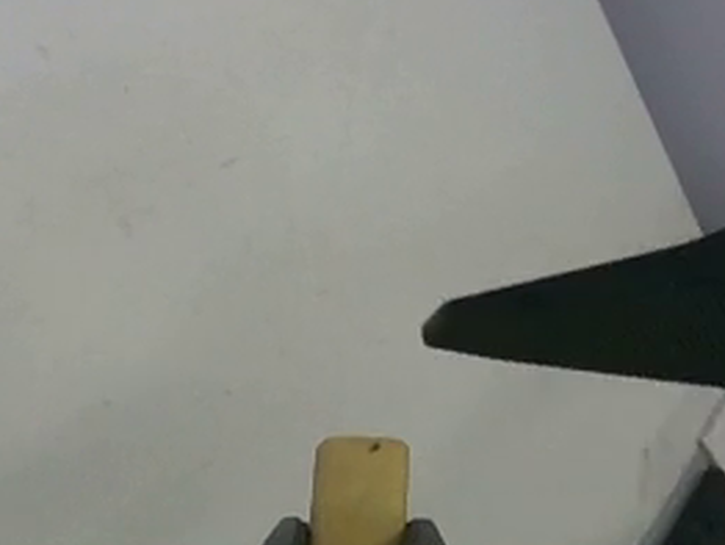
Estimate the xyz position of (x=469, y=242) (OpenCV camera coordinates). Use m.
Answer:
(0.053, -0.014, 0.537)

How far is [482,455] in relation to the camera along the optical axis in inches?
19.32

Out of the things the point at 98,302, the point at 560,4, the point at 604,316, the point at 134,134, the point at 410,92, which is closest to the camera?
the point at 604,316

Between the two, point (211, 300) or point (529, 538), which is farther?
point (529, 538)

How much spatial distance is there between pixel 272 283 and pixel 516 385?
0.16 metres

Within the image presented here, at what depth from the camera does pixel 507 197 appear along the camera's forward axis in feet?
1.89

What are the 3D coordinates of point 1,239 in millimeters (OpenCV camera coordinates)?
(-112, -10, 344)

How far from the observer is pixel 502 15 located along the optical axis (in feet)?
2.08

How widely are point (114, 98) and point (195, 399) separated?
4.39 inches

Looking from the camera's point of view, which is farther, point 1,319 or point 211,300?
point 211,300

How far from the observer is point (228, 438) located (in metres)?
0.39

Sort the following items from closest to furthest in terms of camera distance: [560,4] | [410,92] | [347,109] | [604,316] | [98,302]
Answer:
[604,316] → [98,302] → [347,109] → [410,92] → [560,4]

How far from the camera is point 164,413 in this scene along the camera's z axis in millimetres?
368

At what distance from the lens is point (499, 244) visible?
559mm

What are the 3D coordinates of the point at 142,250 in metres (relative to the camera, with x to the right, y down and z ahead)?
(-0.077, -0.007, 0.385)

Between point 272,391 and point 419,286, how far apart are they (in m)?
0.11

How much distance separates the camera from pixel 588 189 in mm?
649

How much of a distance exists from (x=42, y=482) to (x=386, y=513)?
0.688 ft

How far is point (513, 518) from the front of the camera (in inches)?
19.46

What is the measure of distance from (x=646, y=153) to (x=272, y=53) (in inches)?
13.49

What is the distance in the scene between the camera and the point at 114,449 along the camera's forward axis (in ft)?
1.15

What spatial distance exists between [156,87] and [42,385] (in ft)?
0.43

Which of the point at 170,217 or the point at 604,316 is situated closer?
the point at 604,316
